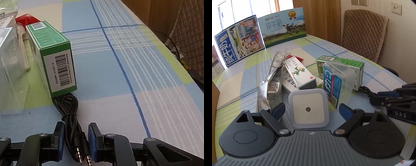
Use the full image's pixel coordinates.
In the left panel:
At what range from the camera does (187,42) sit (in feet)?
2.483

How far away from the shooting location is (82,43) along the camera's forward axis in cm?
29.7

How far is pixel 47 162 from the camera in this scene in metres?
0.142

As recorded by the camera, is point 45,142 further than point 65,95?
No

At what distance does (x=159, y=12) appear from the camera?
0.853m

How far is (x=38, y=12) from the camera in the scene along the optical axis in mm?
408

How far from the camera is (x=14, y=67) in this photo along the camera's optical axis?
0.168m

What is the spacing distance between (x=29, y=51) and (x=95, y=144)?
0.772ft

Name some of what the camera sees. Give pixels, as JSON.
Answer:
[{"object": "coiled black audio cable", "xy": [69, 109]}]

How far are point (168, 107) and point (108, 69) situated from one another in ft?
0.312

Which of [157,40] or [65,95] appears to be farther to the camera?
[157,40]

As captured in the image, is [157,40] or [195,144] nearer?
[195,144]

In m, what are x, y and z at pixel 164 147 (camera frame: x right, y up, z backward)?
(0.031, -0.031, -0.082)

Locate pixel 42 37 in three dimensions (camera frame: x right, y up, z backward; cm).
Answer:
(-5.3, 4.1, -15.8)

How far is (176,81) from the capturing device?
22.8 cm

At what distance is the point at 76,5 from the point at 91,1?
46mm

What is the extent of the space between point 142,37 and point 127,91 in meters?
0.140

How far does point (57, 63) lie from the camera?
155mm
